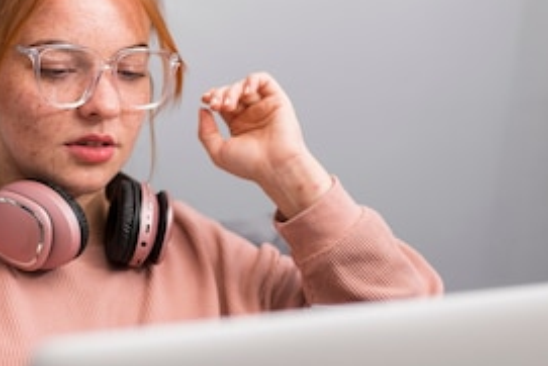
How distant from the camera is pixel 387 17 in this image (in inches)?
96.7

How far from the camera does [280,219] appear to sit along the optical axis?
1.64 m

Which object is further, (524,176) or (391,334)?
(524,176)

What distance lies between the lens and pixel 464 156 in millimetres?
2594

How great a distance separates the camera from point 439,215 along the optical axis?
2568 millimetres

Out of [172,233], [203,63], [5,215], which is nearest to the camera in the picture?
[5,215]

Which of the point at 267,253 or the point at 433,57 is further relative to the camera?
the point at 433,57

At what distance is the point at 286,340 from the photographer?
0.72 metres

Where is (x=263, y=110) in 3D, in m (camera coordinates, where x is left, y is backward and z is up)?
(0.01, -1.66, 0.10)

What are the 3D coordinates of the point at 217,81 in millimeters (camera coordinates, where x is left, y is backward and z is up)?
(101, -2219, 181)

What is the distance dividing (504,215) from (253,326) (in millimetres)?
2033

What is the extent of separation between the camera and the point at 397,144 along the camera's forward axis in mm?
2481

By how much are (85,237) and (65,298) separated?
85 mm

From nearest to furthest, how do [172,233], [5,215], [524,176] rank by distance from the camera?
[5,215], [172,233], [524,176]

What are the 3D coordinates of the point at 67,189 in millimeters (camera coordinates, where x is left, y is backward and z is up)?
(254, -1515, -7)

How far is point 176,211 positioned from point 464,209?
1.05 metres

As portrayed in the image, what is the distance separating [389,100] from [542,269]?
59 cm

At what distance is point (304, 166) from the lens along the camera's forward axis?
1594mm

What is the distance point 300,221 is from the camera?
1.57 meters

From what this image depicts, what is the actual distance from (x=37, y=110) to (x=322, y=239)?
388mm

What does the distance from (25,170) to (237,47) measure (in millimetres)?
801

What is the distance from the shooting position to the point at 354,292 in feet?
5.08

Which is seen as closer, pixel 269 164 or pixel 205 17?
pixel 269 164
